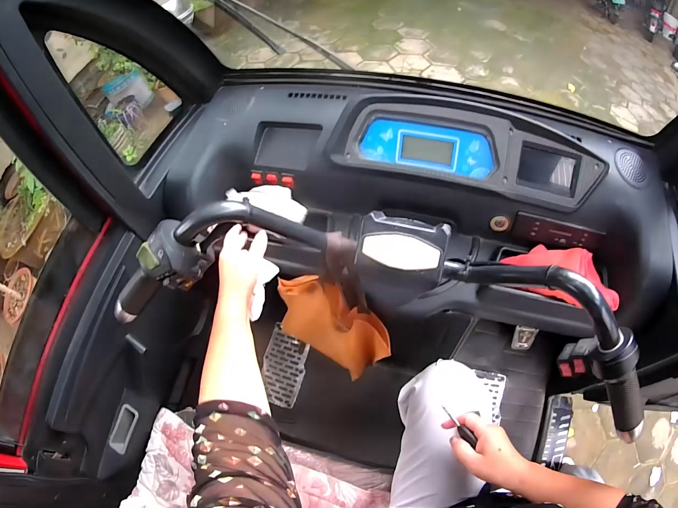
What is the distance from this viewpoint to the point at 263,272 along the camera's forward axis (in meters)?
0.45

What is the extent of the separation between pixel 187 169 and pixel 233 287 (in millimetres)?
298

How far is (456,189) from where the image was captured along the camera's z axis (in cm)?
52.1

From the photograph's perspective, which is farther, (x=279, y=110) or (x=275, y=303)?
(x=275, y=303)

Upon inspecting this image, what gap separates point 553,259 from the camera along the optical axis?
464mm

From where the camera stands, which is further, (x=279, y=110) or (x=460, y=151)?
(x=279, y=110)

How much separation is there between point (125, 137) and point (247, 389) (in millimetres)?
2216

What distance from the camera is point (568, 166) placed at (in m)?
0.44

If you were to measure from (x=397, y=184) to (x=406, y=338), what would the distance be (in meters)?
0.35

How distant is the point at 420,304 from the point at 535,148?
317 millimetres

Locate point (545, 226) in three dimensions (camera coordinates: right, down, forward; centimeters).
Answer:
(34.0, -4.2, 47.9)

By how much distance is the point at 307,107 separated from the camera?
0.57 m

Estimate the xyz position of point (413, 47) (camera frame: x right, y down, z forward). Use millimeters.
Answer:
(541, -1496, 2074)

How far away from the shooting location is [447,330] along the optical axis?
0.64 m

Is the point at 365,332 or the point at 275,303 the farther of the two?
the point at 275,303

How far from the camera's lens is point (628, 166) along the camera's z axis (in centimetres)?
40.9

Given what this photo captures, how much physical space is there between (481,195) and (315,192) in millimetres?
288

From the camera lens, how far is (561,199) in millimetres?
455

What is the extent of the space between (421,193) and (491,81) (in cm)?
185.3

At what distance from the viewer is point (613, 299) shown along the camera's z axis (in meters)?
0.41

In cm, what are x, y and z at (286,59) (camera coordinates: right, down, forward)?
(-41.4, -149.5, 226.9)
